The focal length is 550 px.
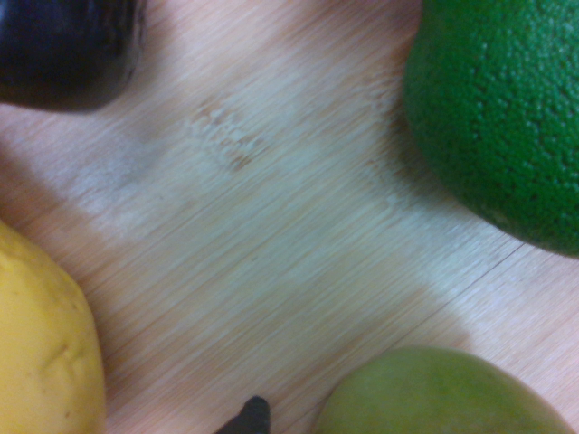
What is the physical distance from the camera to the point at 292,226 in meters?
0.140

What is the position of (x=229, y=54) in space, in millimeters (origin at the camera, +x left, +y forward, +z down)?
(15, 134, -40)

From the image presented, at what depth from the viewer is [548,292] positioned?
152 mm

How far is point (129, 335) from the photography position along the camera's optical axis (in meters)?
0.137

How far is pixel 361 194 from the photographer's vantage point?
0.466ft

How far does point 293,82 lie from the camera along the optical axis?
0.137m

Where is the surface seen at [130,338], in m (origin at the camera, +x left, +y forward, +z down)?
(0.039, 0.137, 0.030)

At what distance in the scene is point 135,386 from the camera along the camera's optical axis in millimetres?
138

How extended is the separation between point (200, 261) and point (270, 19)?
0.062m

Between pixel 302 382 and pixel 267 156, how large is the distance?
2.35 inches

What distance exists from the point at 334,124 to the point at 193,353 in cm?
6.8

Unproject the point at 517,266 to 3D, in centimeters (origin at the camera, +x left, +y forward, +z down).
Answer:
(-6.2, 15.0, 1.3)

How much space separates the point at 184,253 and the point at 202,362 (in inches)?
1.11

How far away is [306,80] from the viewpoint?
13.7cm

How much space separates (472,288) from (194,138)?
8.3 centimetres

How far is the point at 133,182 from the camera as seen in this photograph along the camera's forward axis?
0.134 m

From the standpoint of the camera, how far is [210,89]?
0.441 ft
